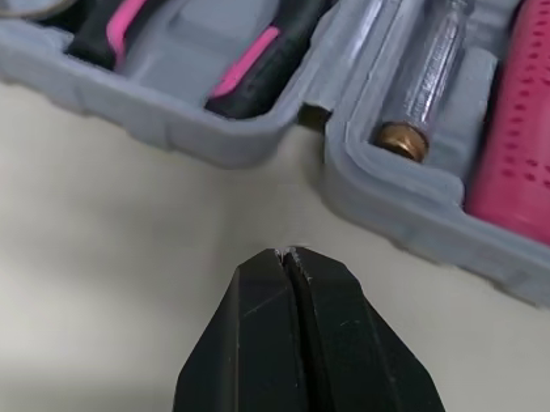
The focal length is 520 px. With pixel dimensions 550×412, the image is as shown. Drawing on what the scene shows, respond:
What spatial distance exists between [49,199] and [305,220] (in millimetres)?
61

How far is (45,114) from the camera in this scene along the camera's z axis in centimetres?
12.8

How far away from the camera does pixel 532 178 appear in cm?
12.2

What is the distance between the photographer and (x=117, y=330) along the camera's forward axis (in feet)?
0.343

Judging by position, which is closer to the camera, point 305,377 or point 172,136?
point 305,377

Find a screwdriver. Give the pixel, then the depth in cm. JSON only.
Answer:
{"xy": [444, 42], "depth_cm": 14.8}

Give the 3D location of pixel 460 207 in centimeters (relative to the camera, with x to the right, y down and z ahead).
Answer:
(4.0, 0.0, 11.6)

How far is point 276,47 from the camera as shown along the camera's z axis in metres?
0.134

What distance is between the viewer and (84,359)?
0.101m

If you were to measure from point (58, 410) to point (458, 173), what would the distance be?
10.8 centimetres

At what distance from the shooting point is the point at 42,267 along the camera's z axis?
109 mm

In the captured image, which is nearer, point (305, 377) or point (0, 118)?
point (305, 377)

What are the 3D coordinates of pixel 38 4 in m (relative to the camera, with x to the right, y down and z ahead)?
(-0.066, -0.057, 0.140)

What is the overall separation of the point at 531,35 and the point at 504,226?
0.062 meters

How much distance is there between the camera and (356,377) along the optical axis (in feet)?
0.199

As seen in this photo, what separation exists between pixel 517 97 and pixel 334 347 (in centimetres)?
10.1

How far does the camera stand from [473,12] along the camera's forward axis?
0.159 m

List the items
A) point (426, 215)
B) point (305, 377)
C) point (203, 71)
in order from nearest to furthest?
point (305, 377) < point (426, 215) < point (203, 71)
